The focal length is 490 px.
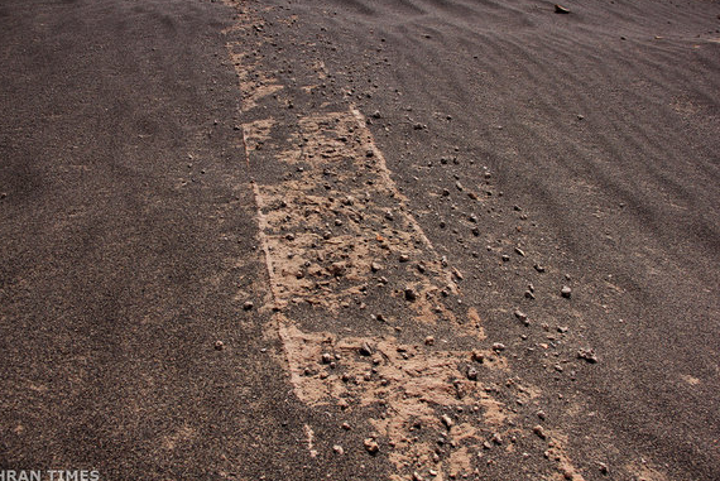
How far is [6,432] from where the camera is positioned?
1446mm

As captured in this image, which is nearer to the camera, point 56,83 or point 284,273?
point 284,273

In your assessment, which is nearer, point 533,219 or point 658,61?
point 533,219

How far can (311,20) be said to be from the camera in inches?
189

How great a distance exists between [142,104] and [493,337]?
110 inches

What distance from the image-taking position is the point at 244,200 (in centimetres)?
257

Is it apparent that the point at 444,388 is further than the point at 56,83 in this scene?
No

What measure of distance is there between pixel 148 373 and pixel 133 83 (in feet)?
8.74

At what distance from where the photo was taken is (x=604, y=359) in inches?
79.2

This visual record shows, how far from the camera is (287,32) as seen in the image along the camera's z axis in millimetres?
4458

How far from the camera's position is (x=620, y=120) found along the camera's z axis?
12.9ft

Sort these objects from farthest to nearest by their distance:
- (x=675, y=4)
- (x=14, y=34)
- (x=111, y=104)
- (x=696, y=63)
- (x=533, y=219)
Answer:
(x=675, y=4)
(x=696, y=63)
(x=14, y=34)
(x=111, y=104)
(x=533, y=219)

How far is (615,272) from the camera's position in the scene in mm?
2504

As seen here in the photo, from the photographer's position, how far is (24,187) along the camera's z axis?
8.42 ft

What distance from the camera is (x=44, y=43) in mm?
4087

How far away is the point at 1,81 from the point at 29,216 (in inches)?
71.4

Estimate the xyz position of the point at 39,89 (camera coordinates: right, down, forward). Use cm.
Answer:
(-225, -107, 347)

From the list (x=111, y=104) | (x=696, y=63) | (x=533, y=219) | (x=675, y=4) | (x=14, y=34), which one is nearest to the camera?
(x=533, y=219)

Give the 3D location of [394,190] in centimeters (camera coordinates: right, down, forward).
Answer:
(19, -28, 277)

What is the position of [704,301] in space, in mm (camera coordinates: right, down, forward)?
(1673, 295, 2426)

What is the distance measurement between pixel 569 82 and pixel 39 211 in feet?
13.5

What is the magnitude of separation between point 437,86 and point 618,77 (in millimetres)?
1860

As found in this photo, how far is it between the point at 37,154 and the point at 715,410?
352 cm
